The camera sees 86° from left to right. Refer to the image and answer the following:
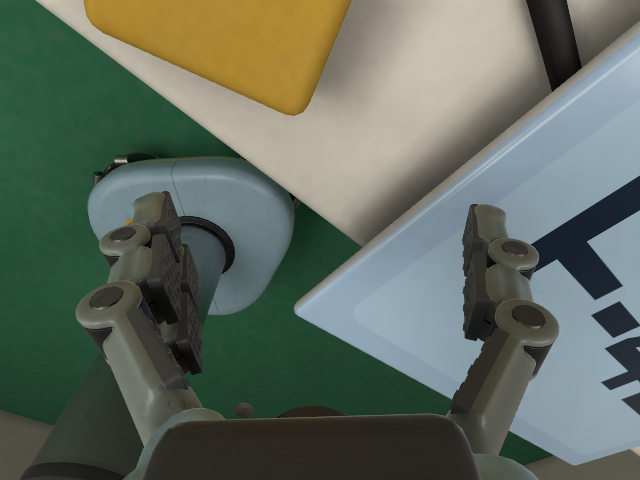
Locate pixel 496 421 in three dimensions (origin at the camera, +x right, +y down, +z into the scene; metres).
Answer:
(0.038, 0.039, 0.073)

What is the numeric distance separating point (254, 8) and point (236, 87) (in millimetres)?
29

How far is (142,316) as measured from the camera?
0.266ft

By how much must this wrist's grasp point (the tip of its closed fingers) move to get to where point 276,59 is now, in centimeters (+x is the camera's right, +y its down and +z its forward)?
(-1.8, -6.5, -1.4)

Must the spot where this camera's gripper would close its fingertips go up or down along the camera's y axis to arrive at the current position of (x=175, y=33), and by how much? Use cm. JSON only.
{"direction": "up", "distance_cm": 7.2}

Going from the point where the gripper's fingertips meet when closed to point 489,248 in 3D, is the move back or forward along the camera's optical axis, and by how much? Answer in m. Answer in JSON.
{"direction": "back", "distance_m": 0.031}

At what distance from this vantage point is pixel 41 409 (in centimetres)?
187.3

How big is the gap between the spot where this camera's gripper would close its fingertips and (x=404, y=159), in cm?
10.2

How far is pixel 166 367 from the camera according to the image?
0.227ft

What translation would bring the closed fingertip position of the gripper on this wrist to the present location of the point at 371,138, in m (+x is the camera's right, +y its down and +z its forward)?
(0.030, -0.058, 0.065)

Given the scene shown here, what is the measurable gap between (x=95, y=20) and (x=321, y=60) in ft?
0.275

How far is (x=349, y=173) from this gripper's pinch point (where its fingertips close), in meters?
0.090

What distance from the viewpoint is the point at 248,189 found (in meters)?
0.772

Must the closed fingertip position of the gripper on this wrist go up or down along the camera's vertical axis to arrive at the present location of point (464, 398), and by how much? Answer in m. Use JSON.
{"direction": "down", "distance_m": 0.039}

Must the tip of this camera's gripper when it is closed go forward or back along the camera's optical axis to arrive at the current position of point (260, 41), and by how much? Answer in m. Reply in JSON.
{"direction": "back", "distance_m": 0.018}

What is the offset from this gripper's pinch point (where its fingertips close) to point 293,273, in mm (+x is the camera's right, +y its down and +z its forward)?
(-100, 129, 1125)

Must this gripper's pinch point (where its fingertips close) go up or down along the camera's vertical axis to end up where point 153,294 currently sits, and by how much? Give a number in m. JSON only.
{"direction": "down", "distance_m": 0.020}

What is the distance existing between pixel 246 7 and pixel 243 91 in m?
0.029

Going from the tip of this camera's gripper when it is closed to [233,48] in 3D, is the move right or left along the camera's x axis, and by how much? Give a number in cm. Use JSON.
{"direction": "left", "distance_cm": 3.4}

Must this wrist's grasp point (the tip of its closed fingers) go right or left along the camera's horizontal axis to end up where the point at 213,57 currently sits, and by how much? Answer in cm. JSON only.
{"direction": "left", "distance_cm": 4.2}
